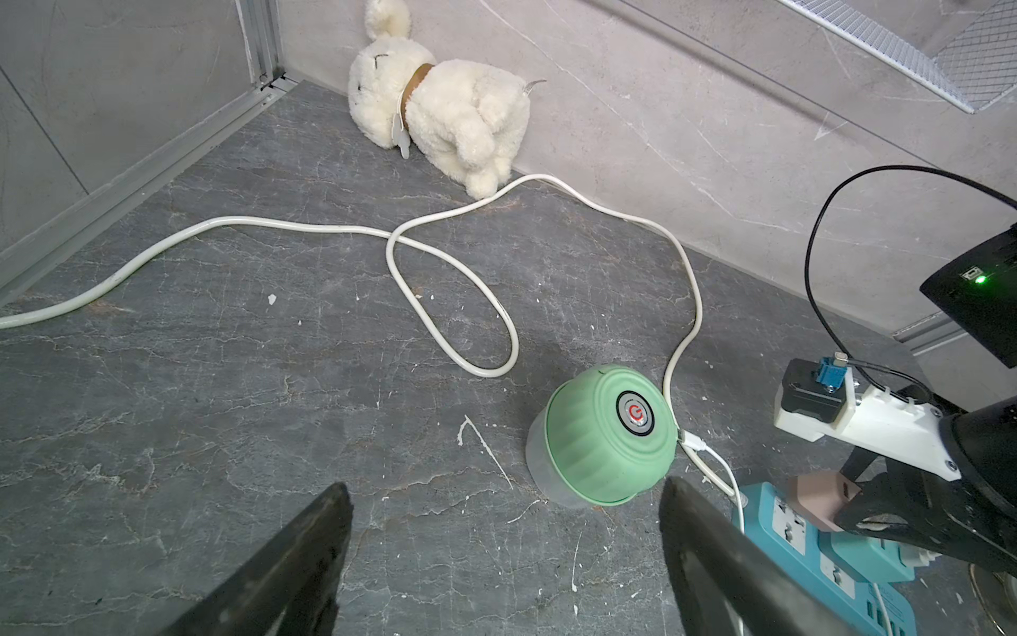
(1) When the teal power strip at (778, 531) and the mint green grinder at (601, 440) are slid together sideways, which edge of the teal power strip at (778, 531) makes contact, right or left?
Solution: left
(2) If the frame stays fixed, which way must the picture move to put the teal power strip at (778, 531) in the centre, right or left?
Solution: left
